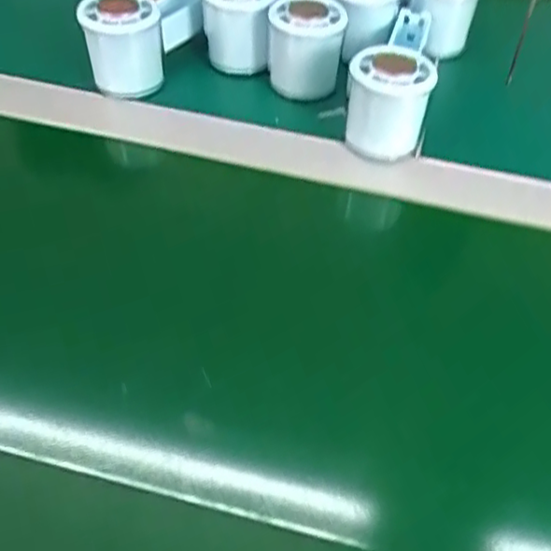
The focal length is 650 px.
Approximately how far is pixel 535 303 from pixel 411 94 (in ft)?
1.33

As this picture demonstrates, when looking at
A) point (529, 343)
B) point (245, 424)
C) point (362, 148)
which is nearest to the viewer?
point (362, 148)

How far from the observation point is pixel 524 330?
74.4cm

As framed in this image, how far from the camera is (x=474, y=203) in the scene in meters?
0.48

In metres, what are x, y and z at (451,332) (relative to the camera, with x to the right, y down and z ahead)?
(0.200, 0.064, 0.733)

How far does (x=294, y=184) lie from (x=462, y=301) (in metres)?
0.31

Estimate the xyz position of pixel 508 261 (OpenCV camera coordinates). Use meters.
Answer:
(0.253, -0.015, 0.703)

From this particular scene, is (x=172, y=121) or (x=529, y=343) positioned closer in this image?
(x=172, y=121)

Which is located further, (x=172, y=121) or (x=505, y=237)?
(x=505, y=237)

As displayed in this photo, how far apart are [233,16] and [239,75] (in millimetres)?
47

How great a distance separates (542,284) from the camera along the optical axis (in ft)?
2.38

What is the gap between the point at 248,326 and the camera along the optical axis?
841mm

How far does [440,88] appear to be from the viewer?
1.896 feet

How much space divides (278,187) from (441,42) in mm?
194

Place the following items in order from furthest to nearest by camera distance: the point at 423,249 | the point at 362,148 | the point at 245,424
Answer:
the point at 245,424, the point at 423,249, the point at 362,148

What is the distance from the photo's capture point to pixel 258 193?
1.673ft

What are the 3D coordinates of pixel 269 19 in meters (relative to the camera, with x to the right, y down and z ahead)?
(-0.004, -0.188, 0.484)

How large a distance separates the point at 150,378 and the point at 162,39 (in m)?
0.79

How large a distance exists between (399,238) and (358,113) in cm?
20.4

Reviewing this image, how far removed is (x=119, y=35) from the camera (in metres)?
0.47

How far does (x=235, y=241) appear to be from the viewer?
650 millimetres

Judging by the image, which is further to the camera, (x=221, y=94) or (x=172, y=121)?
(x=221, y=94)

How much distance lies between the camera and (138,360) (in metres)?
1.20
